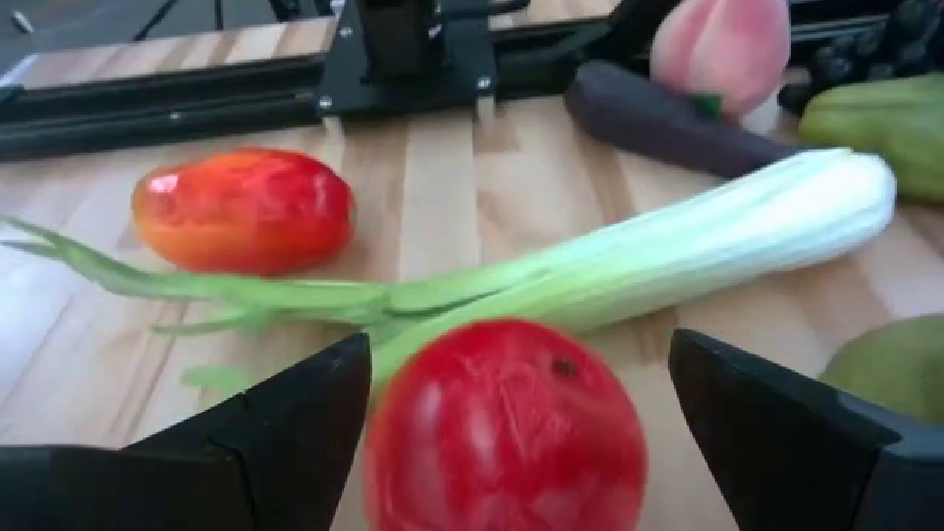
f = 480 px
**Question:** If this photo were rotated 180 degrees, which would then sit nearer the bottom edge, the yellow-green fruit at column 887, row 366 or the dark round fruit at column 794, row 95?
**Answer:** the dark round fruit

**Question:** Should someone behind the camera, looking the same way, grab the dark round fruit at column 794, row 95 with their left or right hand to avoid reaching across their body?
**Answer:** right

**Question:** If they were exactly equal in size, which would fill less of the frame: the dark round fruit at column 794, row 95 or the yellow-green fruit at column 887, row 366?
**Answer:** the dark round fruit

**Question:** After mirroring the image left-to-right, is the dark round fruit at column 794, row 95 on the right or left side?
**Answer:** left

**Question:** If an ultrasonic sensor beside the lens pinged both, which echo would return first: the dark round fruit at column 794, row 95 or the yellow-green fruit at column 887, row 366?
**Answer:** the yellow-green fruit

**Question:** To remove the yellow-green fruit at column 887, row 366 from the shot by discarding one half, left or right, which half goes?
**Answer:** right

